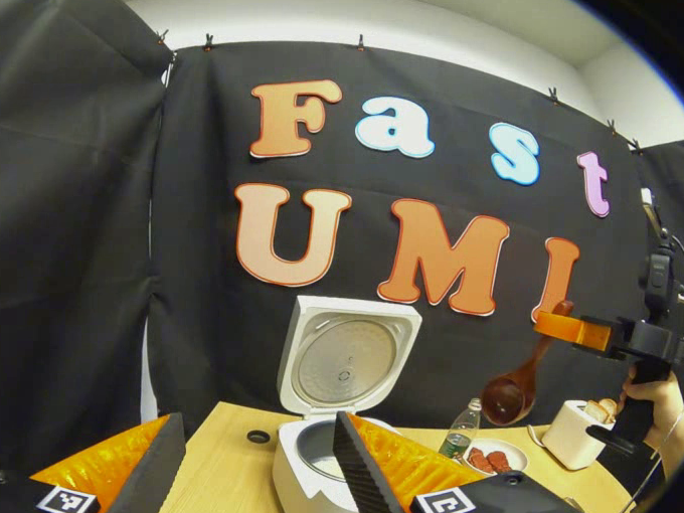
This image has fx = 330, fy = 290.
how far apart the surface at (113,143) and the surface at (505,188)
roughly 1103 millimeters
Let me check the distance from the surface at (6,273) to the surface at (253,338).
roughly 696 millimeters
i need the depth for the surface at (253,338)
roughly 891 millimeters
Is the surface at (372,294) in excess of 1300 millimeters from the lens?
no
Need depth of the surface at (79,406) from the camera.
roughly 516 millimeters
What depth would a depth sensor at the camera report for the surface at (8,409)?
roughly 295 millimeters
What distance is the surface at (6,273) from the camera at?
roughly 342 millimeters
